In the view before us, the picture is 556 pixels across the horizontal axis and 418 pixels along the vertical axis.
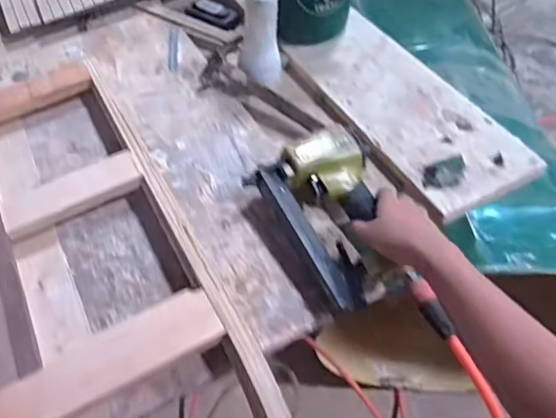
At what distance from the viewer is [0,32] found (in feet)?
2.873

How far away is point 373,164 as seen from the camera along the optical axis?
73.0 centimetres

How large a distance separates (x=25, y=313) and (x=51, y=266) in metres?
0.084

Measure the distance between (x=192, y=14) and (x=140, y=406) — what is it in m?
0.674

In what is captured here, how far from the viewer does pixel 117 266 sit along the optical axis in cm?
62.0

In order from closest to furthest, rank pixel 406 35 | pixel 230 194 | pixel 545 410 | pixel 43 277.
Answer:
pixel 545 410
pixel 43 277
pixel 230 194
pixel 406 35

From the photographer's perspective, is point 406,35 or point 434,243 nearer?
point 434,243

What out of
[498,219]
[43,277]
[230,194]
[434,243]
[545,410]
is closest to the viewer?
[545,410]

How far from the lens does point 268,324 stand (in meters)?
0.585

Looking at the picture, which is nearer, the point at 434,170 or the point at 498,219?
the point at 434,170

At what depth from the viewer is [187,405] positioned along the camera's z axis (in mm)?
1288

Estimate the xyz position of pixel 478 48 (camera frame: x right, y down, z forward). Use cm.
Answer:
(45.3, -37.9, 126.5)

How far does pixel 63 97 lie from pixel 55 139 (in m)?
0.082

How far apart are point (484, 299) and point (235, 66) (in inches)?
19.22

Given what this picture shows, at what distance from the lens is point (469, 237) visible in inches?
37.33

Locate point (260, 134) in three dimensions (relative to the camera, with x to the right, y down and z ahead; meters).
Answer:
(-0.028, -0.109, 0.749)

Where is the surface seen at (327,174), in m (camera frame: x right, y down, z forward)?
(0.058, -0.046, 0.674)

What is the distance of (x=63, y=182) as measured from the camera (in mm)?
690

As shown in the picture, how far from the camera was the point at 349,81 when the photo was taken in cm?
81.2

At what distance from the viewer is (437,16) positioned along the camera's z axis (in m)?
1.322

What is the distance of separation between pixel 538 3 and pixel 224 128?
218.9cm

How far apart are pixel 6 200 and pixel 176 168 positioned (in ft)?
0.780

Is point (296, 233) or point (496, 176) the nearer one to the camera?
point (296, 233)
